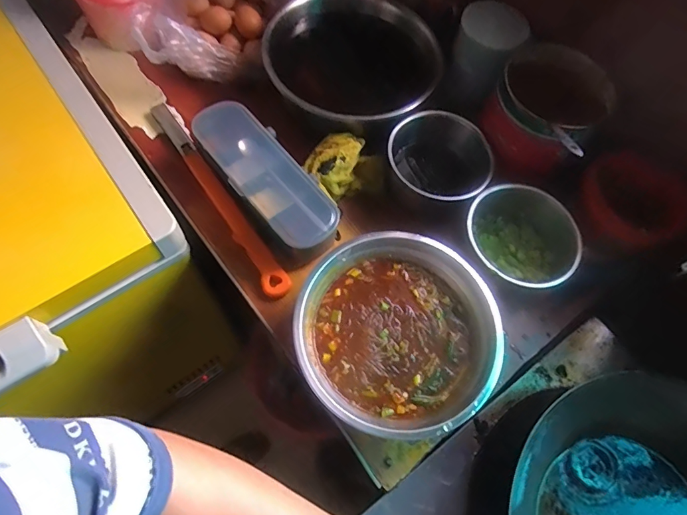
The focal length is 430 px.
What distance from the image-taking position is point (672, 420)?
59.7 cm

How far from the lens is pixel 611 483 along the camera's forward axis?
1.920 feet

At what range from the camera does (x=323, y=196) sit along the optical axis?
1.901 feet

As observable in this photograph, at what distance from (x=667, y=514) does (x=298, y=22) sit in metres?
0.898

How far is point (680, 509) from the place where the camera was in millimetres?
579

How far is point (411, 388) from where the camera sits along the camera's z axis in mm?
527

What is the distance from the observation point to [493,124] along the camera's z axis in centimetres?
64.1

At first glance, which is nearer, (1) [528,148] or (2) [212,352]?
(1) [528,148]

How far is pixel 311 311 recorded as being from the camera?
54.0cm

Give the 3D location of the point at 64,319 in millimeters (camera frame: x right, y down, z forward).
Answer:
(-368, 82, 565)

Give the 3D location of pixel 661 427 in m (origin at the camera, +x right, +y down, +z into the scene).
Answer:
(0.448, 0.239, 0.602)

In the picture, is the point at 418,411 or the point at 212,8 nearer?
the point at 418,411

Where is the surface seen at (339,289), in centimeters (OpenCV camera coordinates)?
(-0.6, 4.3, 57.0)

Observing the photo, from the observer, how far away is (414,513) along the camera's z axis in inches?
23.23

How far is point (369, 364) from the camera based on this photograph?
0.534 meters

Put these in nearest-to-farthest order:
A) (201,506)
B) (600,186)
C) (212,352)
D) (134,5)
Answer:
(201,506)
(600,186)
(134,5)
(212,352)

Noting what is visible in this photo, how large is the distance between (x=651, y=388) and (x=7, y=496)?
2.257 feet

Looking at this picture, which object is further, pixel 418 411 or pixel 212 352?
pixel 212 352

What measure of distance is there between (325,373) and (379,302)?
11.7 centimetres

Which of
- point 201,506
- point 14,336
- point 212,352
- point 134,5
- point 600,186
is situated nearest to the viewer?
point 201,506

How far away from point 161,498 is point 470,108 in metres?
0.658

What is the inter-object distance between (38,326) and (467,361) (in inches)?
21.20

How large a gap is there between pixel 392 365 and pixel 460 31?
19.95 inches
